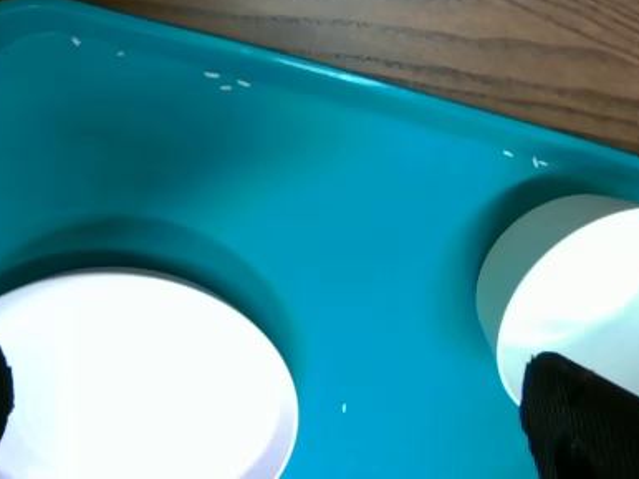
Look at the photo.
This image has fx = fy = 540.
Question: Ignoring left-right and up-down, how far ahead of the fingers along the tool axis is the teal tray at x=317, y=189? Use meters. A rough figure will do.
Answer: Approx. 0.16 m

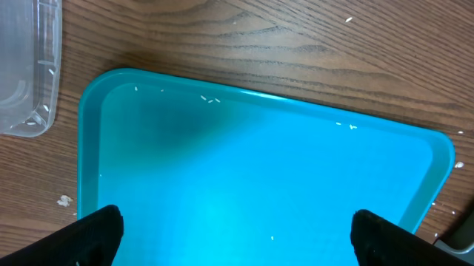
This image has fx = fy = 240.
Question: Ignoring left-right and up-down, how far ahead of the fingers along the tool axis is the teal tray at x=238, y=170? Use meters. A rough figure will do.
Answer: Approx. 0.15 m

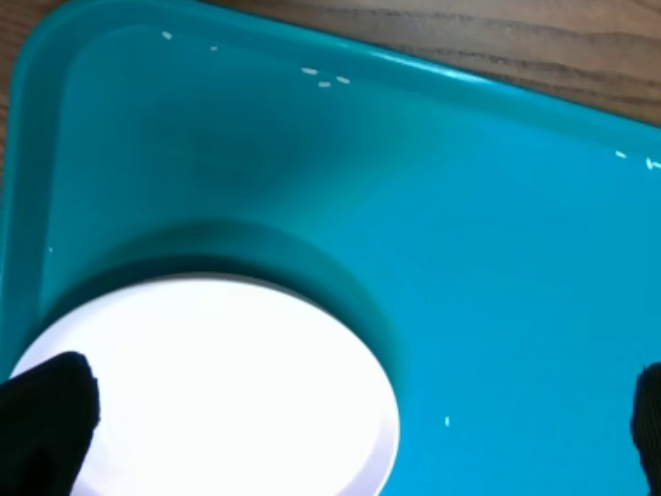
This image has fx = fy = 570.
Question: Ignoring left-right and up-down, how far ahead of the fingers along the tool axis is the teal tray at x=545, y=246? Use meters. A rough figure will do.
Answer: Approx. 0.16 m

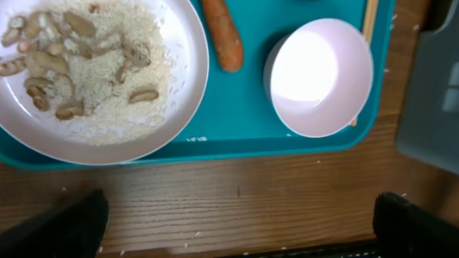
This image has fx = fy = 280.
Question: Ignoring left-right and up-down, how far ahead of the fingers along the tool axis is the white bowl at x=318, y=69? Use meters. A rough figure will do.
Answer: Approx. 0.24 m

